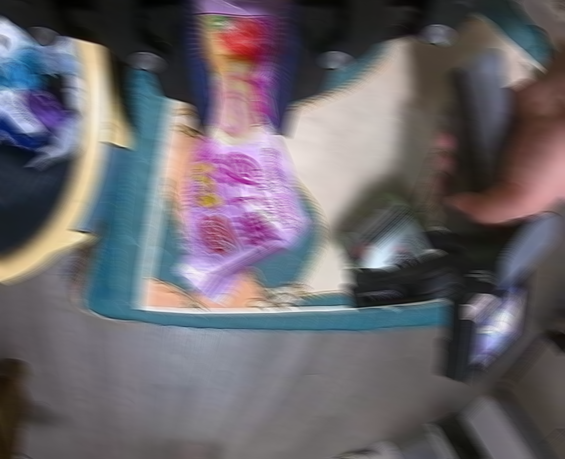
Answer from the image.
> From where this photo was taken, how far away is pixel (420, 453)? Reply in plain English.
In camera coordinates, pixel (420, 453) has a depth of 62.5 in.
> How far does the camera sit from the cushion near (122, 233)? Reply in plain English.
Along the camera's viewing axis, the cushion near (122, 233) is 8.9 in out.
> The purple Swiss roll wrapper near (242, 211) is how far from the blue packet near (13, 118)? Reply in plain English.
The distance separating the blue packet near (13, 118) and the purple Swiss roll wrapper near (242, 211) is roughly 14.8 in.
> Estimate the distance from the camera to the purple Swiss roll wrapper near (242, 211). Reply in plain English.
The photo places the purple Swiss roll wrapper near (242, 211) at a depth of 5.0 in.
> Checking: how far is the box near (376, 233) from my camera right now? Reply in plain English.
The distance from the camera to the box near (376, 233) is 11.2 in.
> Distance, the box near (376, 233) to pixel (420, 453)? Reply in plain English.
The actual distance between the box near (376, 233) and pixel (420, 453) is close to 80.6 in.
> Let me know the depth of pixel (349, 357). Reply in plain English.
Relative to the camera, pixel (349, 357) sits at a depth of 34.3 in.
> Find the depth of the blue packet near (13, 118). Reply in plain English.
The camera sees the blue packet near (13, 118) at a depth of 11.6 in.
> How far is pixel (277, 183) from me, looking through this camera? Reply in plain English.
The distance between the camera and pixel (277, 183) comes out to 5.0 in.
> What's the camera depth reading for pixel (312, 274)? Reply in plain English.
From the viewpoint of this photo, pixel (312, 274) is 12.4 in away.
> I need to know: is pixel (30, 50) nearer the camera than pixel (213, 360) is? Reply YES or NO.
YES
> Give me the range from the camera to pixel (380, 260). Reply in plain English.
The camera is separated from pixel (380, 260) by 12.0 in.
